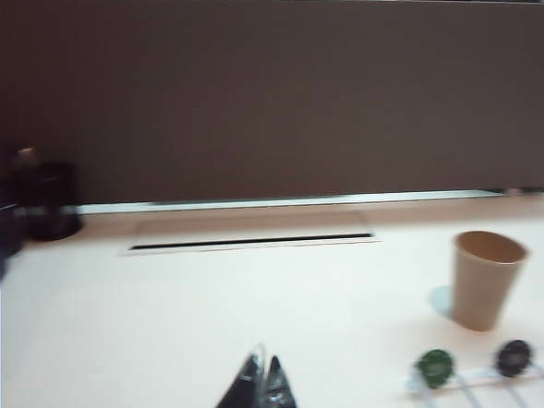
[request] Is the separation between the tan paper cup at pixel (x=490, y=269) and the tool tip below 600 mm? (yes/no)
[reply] yes
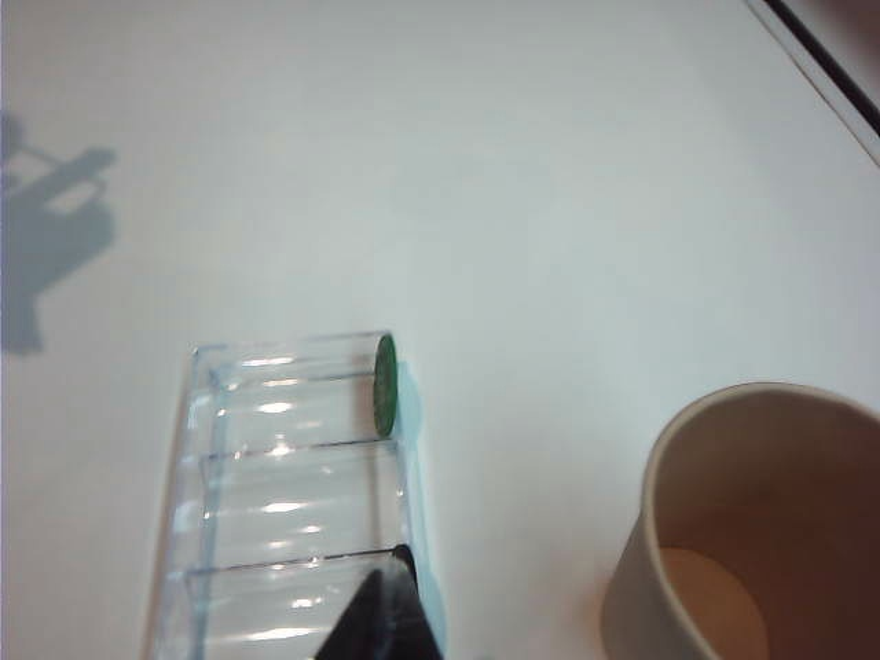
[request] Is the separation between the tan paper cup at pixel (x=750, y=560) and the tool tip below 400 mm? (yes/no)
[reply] yes
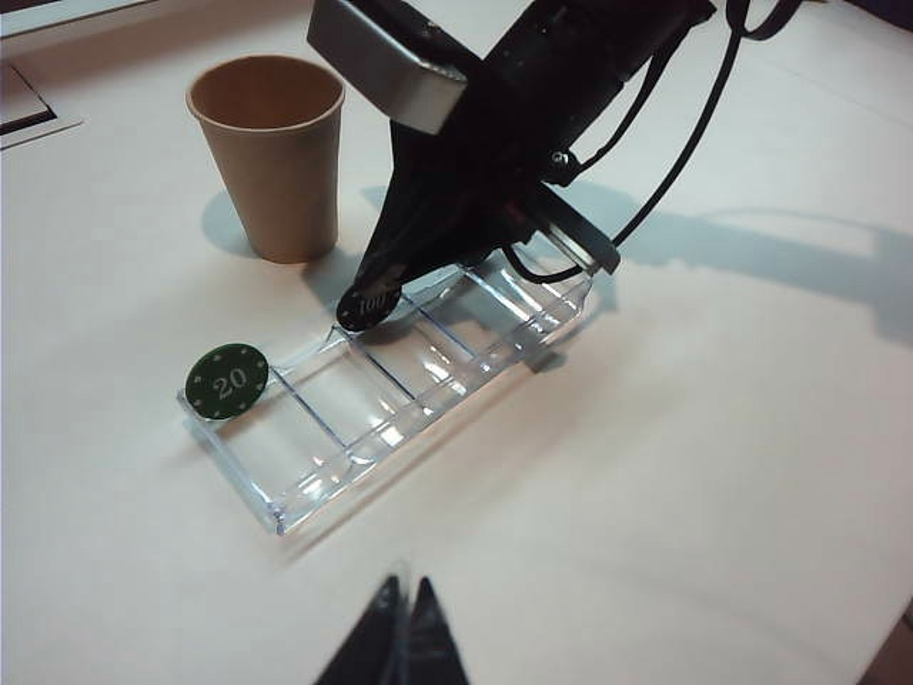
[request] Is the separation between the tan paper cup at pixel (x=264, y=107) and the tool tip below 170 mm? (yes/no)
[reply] no
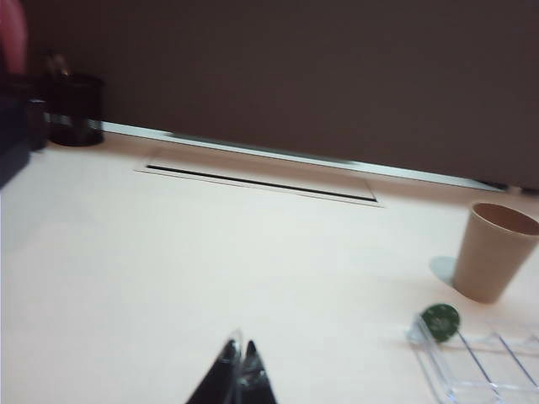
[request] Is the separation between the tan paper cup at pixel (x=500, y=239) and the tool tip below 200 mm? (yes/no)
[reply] no
